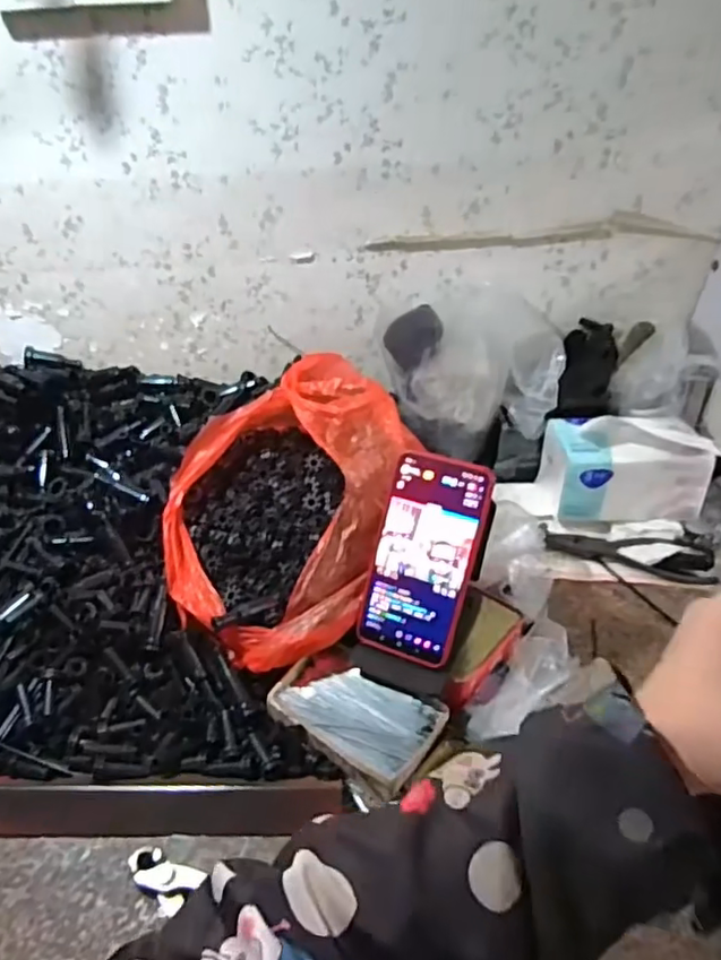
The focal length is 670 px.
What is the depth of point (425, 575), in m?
0.528
